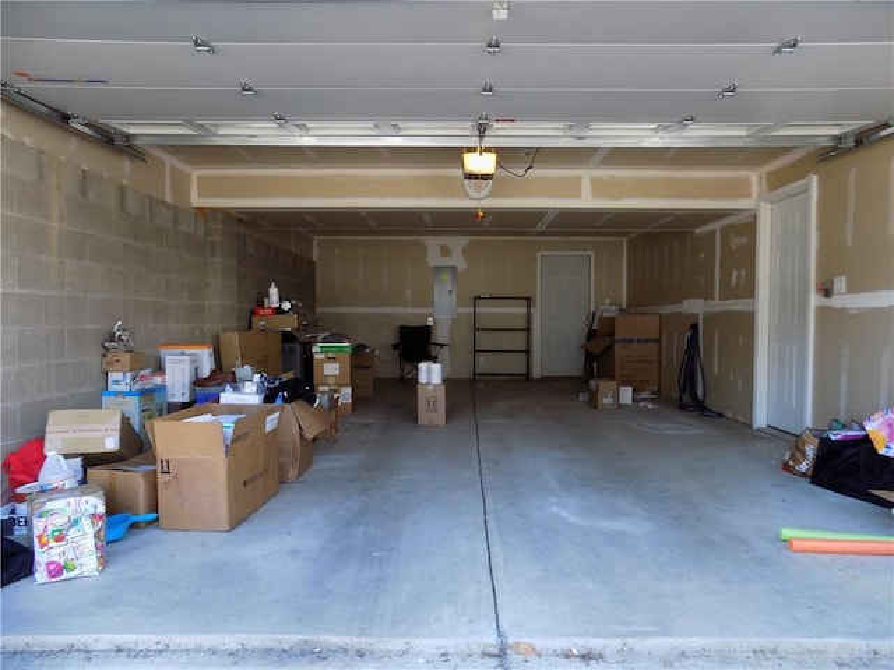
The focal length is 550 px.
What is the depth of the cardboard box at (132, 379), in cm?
384.0
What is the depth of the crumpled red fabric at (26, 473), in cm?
299.6
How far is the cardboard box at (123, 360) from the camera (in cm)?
380.3
